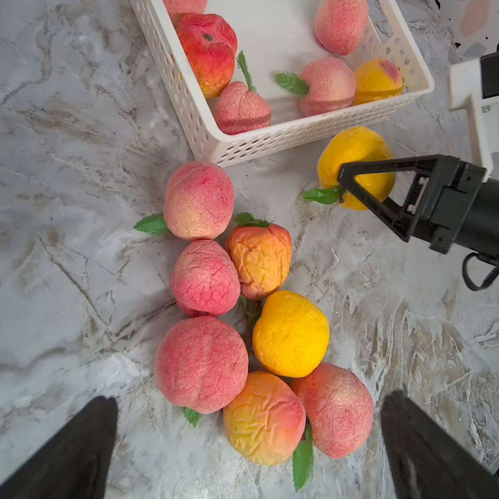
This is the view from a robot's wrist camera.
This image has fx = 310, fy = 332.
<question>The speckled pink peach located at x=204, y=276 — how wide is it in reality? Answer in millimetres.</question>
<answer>54 millimeters.</answer>
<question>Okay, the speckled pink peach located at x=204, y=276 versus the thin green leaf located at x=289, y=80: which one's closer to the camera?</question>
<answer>The speckled pink peach.</answer>
